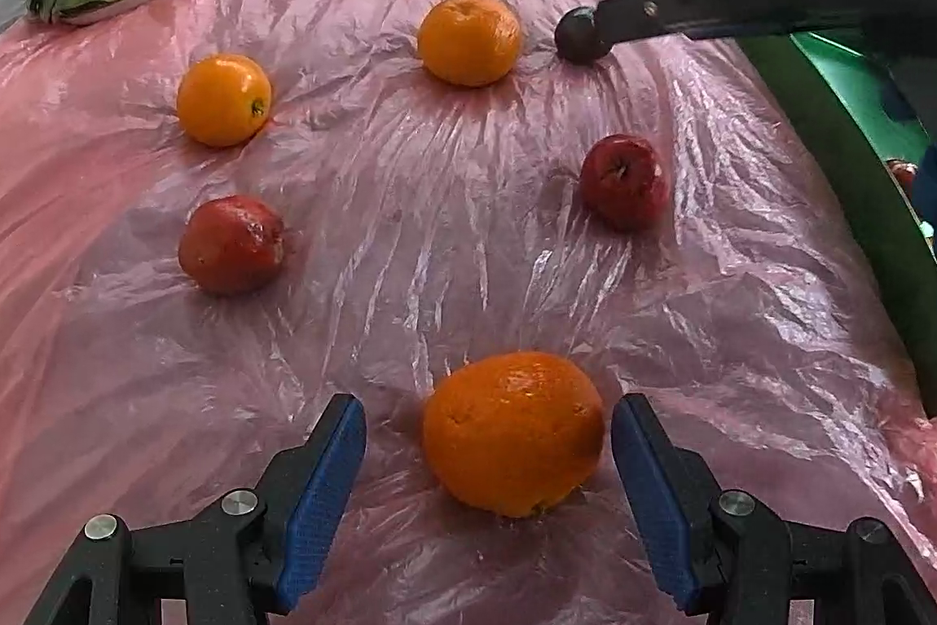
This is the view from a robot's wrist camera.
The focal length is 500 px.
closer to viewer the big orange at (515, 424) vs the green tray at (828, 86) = big orange
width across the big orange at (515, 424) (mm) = 43
